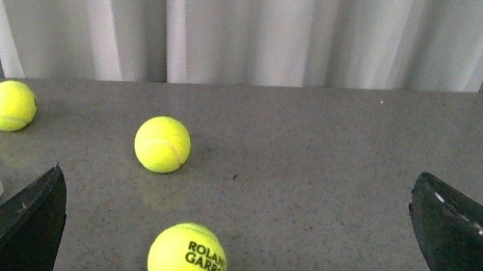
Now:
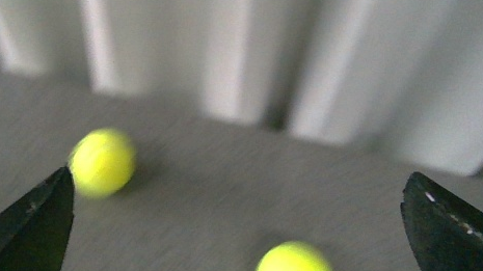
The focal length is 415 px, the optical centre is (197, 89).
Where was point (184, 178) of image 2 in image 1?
[80, 114]
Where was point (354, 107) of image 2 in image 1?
[204, 46]
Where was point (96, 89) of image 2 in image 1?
[4, 76]
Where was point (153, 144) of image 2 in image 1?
[54, 100]
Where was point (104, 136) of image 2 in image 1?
[9, 81]
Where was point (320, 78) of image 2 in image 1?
[172, 23]
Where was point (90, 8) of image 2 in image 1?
out of view
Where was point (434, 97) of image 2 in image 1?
[257, 28]
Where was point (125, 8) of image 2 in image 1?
out of view
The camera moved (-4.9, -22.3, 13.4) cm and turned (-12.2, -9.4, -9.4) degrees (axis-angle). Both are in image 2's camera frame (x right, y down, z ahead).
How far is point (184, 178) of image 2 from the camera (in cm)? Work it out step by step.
Same point in image 1: (80, 114)
Lens distortion: small
With the camera's turn undone = (80, 114) rotated by (12.2, 9.4, 9.4) degrees = (154, 12)
Parallax in y = 12 - 178 = -166 px
Pixels from centre = 12 - 89 = -77 px
Depth = (focal length * move down - pixels from centre * move ahead) / parallax = (415 * (-22.3) - (-77) * 13.4) / (-166) = (-9254.5 - (-1031.8)) / (-166) = -8222.7 / (-166) = 49.5 cm
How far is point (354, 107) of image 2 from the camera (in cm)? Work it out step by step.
Same point in image 1: (204, 46)
Lens distortion: small
With the camera's turn undone = (204, 46) rotated by (12.2, 9.4, 9.4) degrees = (290, -41)
Parallax in y = -41 - 107 = -148 px
Pixels from centre = -41 - 89 = -130 px
Depth = (focal length * move down - pixels from centre * move ahead) / parallax = (415 * (-22.3) - (-130) * 13.4) / (-148) = (-9254.5 - (-1742)) / (-148) = -7512.5 / (-148) = 50.8 cm
